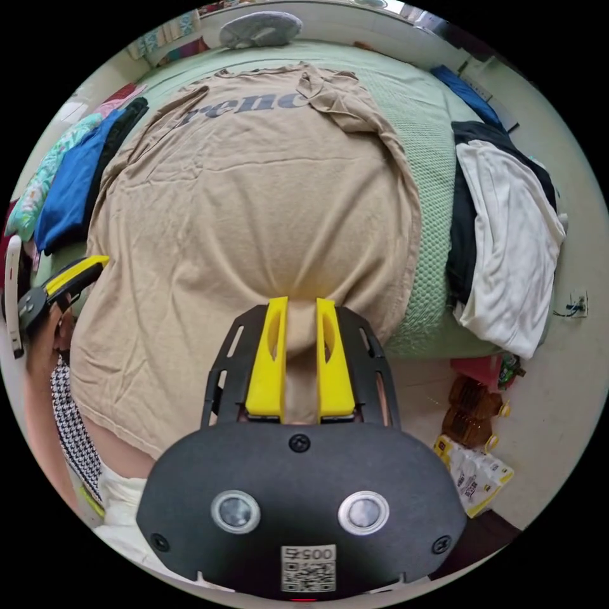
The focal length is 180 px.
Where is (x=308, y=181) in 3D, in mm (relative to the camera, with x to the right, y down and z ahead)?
(2, -133, 160)

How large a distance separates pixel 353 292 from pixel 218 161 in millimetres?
226

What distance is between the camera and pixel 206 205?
0.516 feet

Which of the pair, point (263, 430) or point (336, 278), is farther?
point (336, 278)

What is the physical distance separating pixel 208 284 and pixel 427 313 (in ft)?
0.811

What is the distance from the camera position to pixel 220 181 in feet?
0.517

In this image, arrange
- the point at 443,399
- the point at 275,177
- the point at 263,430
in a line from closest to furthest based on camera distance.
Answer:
the point at 263,430
the point at 275,177
the point at 443,399

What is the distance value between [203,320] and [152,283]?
0.087m

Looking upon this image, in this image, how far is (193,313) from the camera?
16.8 cm

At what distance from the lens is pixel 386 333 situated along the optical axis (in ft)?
0.581

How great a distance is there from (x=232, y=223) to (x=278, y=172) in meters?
0.076

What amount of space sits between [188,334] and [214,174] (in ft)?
0.617

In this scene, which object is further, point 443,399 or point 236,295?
point 443,399

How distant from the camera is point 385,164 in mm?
162

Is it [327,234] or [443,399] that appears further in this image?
[443,399]

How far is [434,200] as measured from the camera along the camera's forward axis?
17.0 cm

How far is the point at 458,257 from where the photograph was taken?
0.155 meters

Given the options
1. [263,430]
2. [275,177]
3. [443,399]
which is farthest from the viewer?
[443,399]

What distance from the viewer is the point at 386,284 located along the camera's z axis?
162 mm

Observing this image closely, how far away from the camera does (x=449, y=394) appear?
71.5 centimetres

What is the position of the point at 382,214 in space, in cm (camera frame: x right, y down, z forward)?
(8.1, -9.8, 16.2)

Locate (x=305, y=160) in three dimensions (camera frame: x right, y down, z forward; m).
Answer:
(-0.001, -0.167, 0.160)

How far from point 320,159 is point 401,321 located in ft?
0.676
